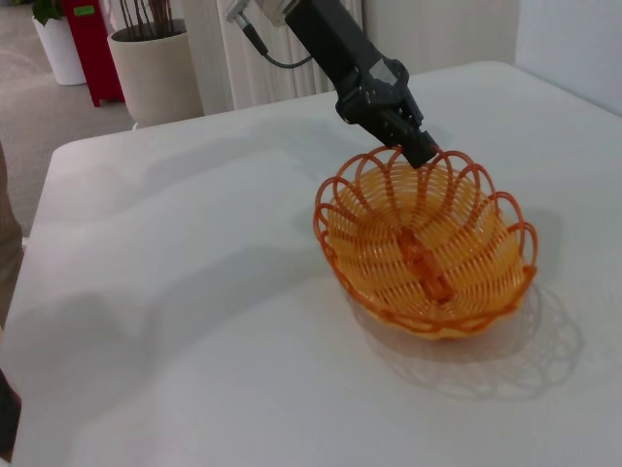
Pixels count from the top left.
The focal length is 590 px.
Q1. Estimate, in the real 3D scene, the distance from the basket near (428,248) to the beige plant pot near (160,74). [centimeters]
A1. 173

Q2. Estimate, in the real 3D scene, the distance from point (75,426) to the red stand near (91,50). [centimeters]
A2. 256

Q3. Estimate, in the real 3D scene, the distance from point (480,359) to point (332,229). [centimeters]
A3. 14

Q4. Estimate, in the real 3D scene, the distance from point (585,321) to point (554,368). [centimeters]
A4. 5

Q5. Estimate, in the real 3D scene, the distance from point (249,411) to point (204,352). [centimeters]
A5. 6

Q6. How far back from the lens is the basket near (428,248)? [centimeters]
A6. 42

